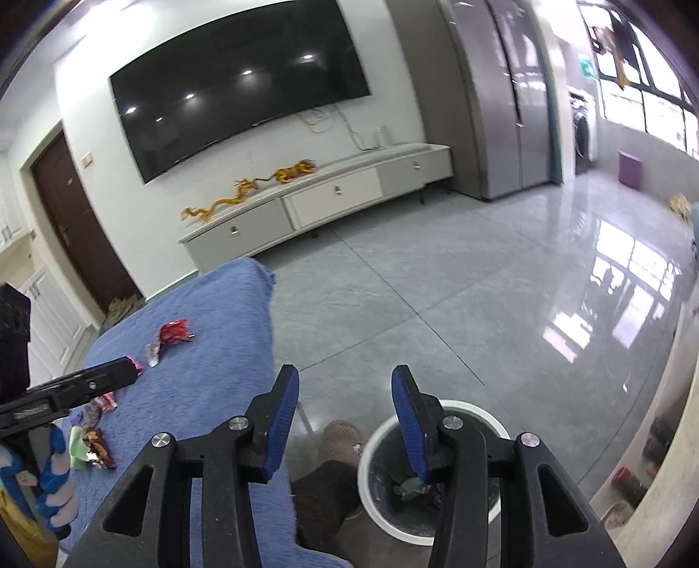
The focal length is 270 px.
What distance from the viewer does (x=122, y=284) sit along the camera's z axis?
1918mm

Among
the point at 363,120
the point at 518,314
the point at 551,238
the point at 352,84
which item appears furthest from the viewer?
the point at 363,120

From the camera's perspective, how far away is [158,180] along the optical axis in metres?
1.244

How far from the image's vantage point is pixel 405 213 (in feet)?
5.420

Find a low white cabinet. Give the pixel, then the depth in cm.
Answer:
[332, 197], 148.9 cm

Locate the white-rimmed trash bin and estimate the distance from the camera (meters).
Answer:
(476, 410), 0.385 meters

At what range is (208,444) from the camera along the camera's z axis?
67 millimetres

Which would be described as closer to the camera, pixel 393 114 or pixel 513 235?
pixel 513 235

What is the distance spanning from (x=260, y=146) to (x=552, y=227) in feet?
5.968

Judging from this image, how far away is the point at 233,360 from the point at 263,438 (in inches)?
11.14

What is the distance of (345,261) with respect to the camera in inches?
54.13

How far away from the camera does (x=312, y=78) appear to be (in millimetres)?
1196

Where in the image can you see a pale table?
(673, 472)

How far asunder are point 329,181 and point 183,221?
0.974 metres

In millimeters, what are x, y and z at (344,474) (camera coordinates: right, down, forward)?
(-2, 319, 433)

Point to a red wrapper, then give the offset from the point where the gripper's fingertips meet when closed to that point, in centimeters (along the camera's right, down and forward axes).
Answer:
(175, 330), offset (-27.6, 0.5, 24.2)

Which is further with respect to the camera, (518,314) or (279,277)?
(279,277)

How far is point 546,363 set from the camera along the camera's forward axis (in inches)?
25.40

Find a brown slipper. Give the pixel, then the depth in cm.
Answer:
(341, 437), 60.4 cm

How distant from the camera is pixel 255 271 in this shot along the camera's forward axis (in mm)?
531

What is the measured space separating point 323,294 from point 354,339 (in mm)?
331

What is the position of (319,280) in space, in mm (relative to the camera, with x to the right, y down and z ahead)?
(-125, -119, 1300)
